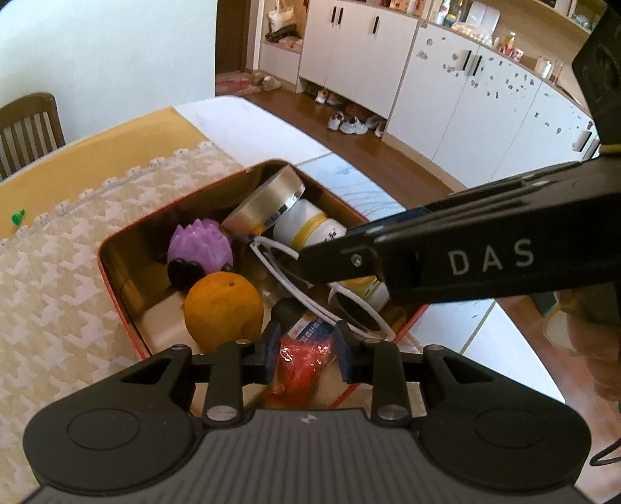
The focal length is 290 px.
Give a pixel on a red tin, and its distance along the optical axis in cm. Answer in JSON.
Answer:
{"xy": [120, 307], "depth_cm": 15.3}

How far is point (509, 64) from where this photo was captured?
39.47 inches

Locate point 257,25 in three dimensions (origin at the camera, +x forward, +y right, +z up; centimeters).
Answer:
(210.6, -47.6, 224.5)

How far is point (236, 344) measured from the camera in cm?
10.1

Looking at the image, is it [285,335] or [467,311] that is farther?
[467,311]

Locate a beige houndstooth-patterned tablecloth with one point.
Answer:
(50,278)

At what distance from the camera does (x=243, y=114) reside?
0.433m

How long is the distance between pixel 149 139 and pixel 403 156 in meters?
1.859

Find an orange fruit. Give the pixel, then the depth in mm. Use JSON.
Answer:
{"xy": [222, 308], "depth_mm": 164}

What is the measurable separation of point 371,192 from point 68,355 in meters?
0.368

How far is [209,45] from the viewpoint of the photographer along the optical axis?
910 mm

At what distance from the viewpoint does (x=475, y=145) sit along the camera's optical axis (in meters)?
1.430

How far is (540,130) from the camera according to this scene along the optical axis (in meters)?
1.066

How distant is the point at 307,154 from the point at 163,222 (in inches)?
9.32

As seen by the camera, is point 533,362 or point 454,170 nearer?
point 533,362

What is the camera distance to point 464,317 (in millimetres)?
254

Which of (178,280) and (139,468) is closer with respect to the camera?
(139,468)

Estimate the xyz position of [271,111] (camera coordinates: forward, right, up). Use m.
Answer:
(2.041, -0.278, 1.136)

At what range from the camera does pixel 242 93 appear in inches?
87.31

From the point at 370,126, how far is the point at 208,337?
7.149ft
